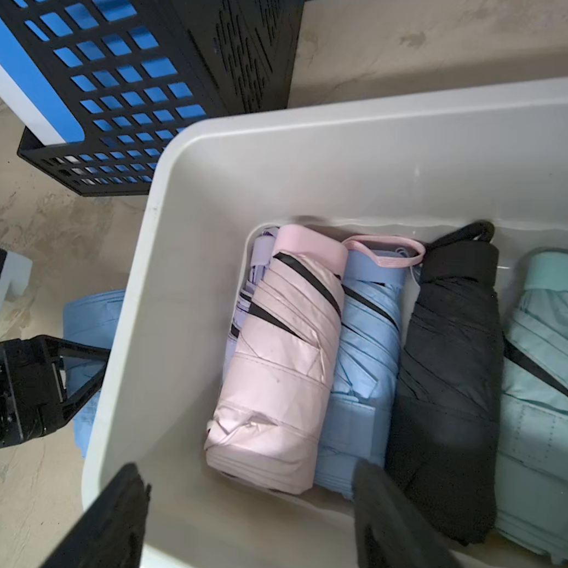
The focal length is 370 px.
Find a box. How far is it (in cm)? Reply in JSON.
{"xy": [412, 112], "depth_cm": 17.6}
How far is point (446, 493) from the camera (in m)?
0.200
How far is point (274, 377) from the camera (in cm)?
21.8
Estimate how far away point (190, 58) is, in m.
0.226
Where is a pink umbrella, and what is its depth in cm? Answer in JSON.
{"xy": [280, 362], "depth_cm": 22.1}
